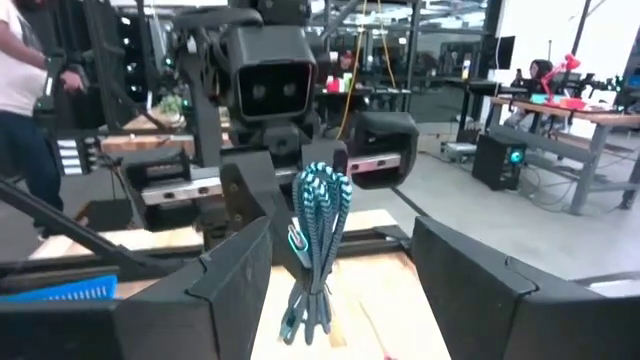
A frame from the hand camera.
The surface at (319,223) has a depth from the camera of 12 centimetres.
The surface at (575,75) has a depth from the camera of 331 centimetres.
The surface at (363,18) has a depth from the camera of 430 centimetres.
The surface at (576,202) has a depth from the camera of 277 centimetres.
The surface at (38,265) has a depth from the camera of 55 centimetres.
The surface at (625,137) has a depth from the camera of 358 centimetres.
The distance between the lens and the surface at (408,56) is 469 centimetres.
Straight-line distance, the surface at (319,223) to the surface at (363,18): 473 centimetres.
